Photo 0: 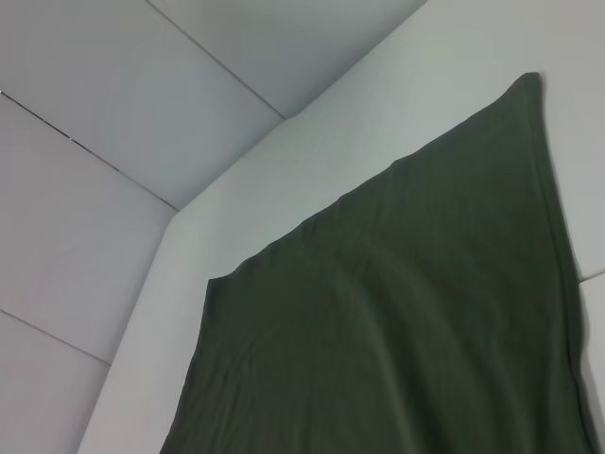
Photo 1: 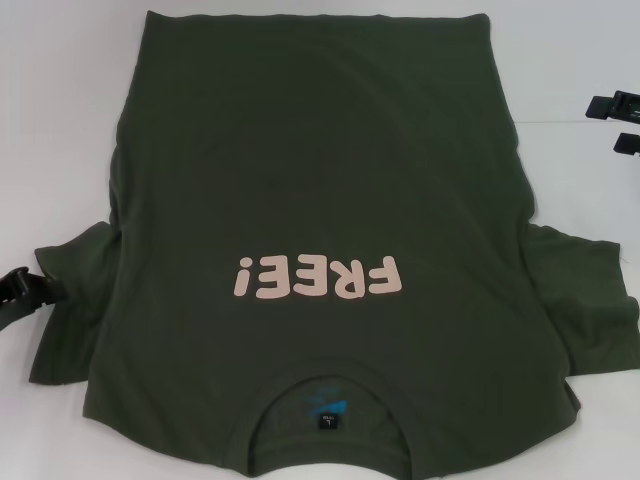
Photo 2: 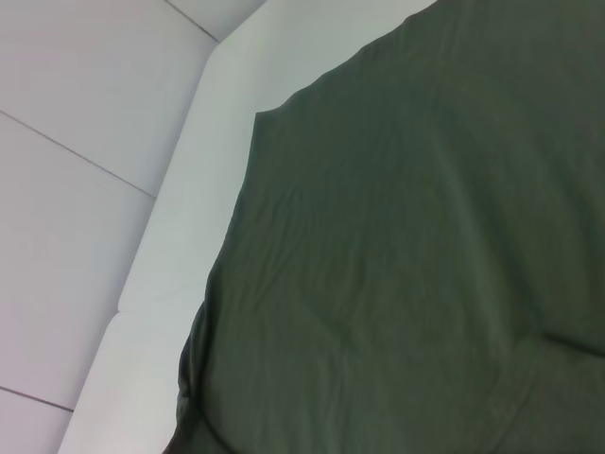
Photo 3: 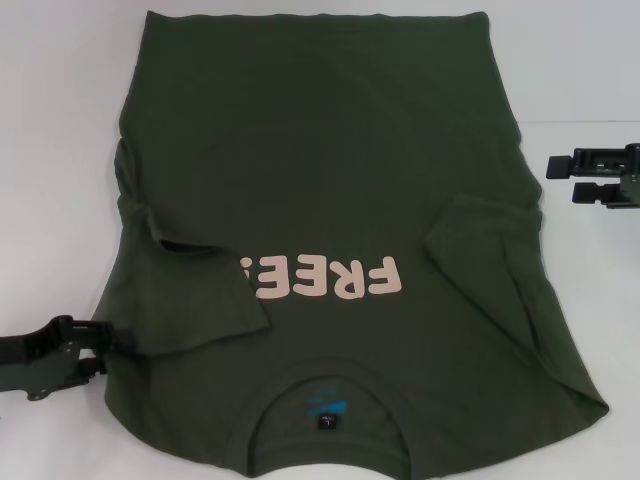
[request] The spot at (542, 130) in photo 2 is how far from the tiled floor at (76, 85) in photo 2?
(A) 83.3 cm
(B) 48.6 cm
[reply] A
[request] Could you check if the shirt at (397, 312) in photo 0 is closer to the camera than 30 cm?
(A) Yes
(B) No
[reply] B
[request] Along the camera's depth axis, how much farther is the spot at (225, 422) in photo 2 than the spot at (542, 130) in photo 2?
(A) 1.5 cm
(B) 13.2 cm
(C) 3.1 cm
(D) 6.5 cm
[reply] B
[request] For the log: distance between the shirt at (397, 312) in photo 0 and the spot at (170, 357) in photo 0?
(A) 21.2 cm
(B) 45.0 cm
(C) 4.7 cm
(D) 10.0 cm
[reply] B
